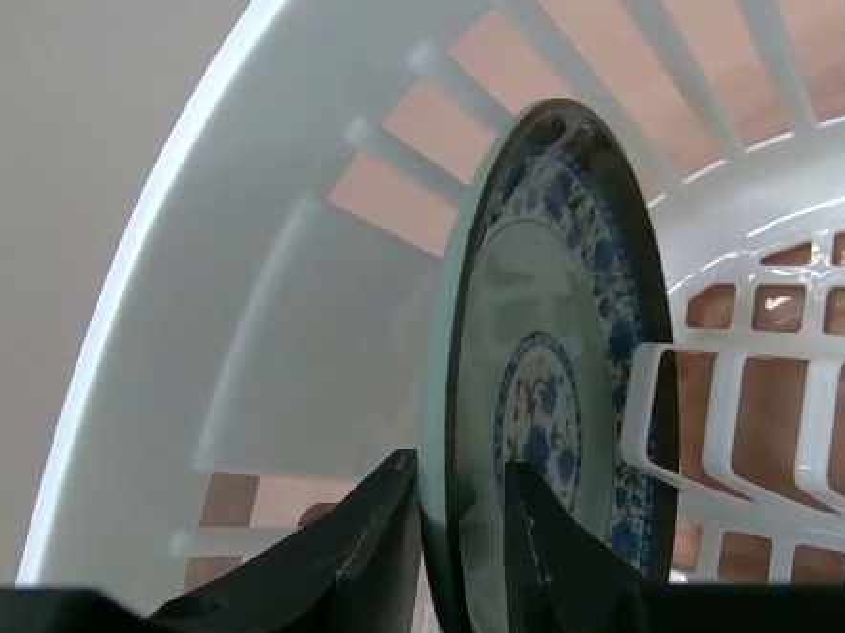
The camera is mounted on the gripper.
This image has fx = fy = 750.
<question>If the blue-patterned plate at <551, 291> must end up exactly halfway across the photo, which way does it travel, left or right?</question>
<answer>left</answer>
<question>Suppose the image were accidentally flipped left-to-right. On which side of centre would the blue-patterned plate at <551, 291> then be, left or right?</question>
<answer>left</answer>
